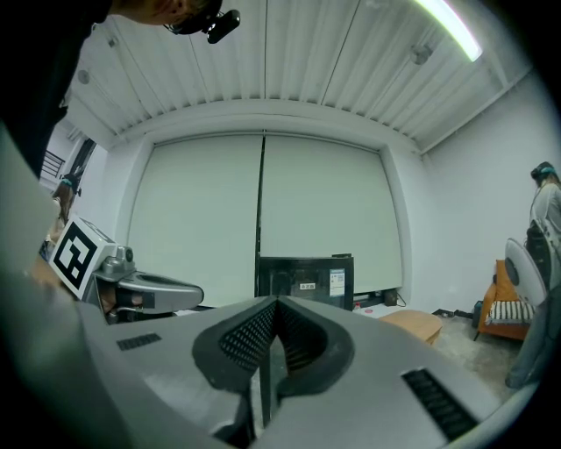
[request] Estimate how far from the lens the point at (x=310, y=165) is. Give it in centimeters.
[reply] Approximately 144.6 centimeters.
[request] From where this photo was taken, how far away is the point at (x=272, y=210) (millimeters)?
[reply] 1336 millimeters from the camera.
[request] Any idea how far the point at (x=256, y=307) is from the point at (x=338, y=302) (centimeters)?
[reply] Estimated: 49.0 centimeters.
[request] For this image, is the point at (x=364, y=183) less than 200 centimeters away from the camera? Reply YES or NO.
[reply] YES
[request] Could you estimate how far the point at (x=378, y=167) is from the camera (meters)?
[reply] That's 1.532 meters.
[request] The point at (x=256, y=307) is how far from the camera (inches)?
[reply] Approximately 3.5 inches.
